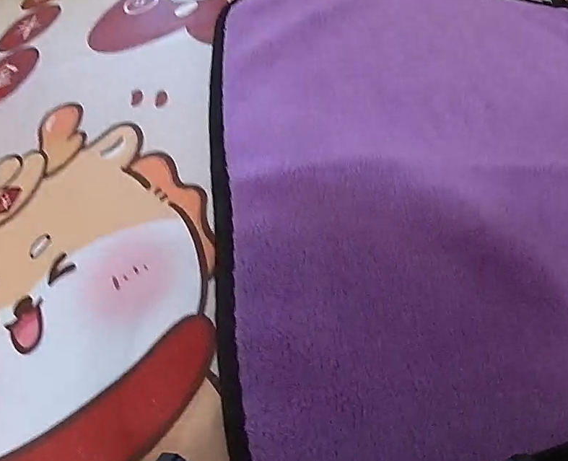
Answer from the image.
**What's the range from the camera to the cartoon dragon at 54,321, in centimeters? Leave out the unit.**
16.1

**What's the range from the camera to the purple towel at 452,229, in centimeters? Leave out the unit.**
17.3

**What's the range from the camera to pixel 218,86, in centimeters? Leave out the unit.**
22.1

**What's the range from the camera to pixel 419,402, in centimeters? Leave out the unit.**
13.7

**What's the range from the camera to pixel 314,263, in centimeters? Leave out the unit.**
16.6

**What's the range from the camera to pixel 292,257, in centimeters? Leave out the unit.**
16.7

